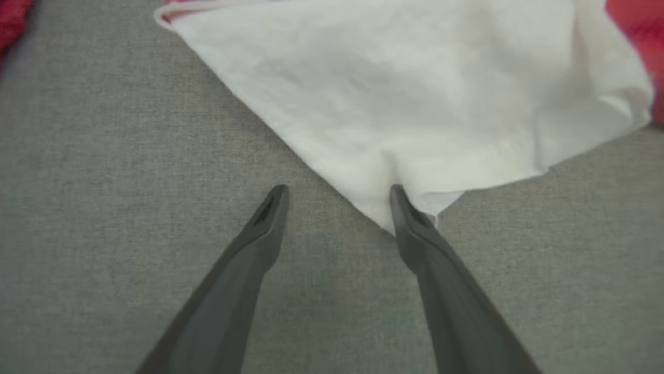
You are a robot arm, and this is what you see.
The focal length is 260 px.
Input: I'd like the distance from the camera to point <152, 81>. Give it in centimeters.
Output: 11.4 centimeters
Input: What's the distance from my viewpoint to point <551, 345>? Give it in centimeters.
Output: 11.3 centimeters
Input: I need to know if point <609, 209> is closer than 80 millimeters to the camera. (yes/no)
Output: no
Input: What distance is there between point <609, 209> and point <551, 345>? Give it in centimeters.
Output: 7.0 centimeters
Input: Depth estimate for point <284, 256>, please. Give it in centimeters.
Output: 10.7 centimeters
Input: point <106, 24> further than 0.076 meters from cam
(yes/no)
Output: yes
